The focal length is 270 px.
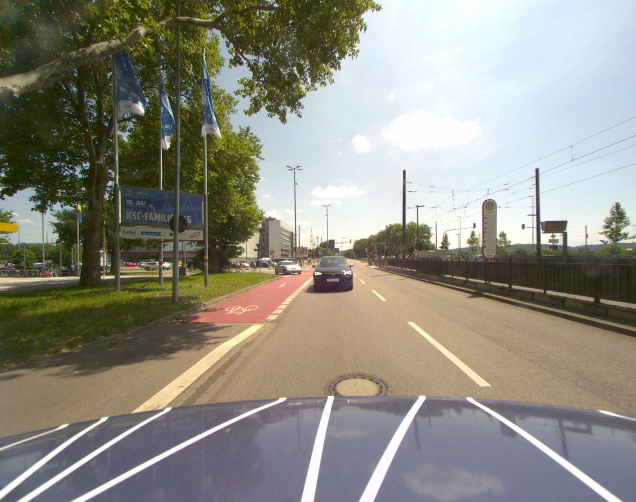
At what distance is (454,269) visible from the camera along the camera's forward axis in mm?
12325

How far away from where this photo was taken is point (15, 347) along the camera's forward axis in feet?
15.5

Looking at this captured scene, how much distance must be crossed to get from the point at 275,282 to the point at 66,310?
11.2m

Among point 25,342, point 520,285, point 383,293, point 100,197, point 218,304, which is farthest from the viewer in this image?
point 100,197

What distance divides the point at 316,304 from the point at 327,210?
5815 cm

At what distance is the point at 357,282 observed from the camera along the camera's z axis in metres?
17.0

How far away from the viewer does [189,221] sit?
12.4 meters

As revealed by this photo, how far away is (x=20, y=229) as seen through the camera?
26593 millimetres

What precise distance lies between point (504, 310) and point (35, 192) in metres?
26.2

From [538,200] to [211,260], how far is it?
31599 mm

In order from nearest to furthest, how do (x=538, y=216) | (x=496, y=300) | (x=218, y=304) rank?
(x=496, y=300) → (x=218, y=304) → (x=538, y=216)

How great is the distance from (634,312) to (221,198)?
836 inches

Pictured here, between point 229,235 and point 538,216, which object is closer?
point 538,216

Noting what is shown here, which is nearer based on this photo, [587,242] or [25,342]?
[25,342]

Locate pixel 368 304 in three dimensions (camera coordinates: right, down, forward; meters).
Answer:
(1.80, 1.89, 9.42)

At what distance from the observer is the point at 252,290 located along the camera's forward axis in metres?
14.2

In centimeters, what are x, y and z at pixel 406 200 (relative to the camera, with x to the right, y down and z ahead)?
(774, -433, 2344)

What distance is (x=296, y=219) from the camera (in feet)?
124

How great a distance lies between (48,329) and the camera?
585cm

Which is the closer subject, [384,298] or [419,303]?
[419,303]

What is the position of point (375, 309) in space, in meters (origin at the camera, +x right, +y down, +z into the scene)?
(1.84, 1.89, 8.53)

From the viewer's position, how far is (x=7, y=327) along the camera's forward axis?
6.34 meters

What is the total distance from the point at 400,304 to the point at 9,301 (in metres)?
14.2
